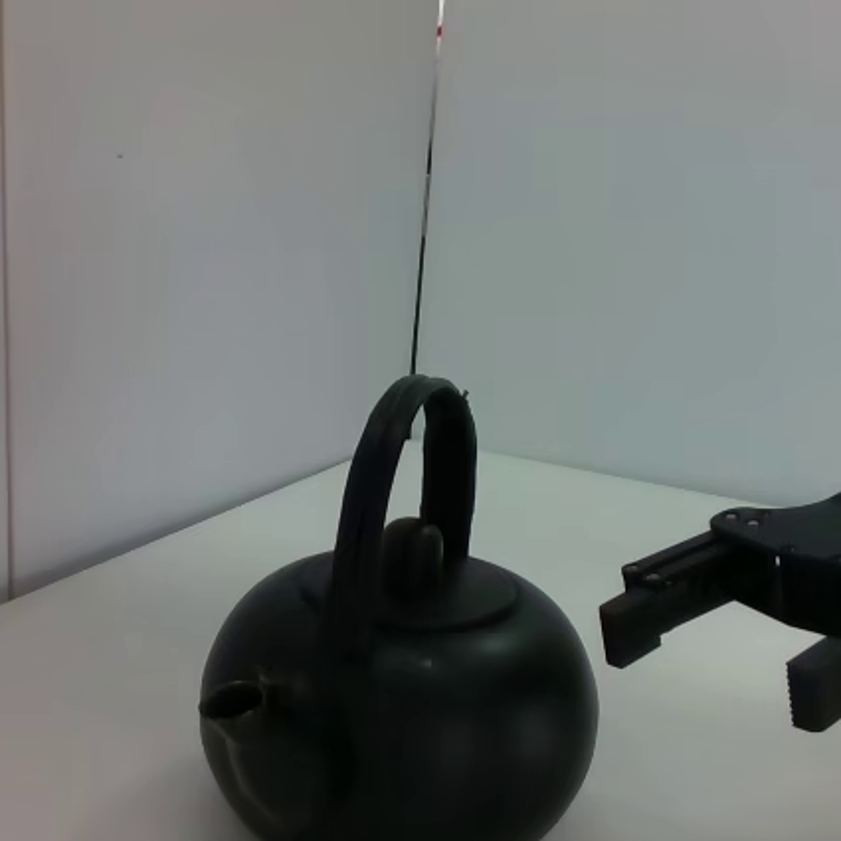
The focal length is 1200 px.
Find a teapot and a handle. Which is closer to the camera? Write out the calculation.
Teapot: pixel (398, 707), depth: about 35.4 cm
Handle: pixel (452, 426), depth: about 41.5 cm
Depths: 35.4 < 41.5
Answer: teapot
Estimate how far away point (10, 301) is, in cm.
56.8
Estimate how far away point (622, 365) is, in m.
0.87
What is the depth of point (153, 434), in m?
0.68
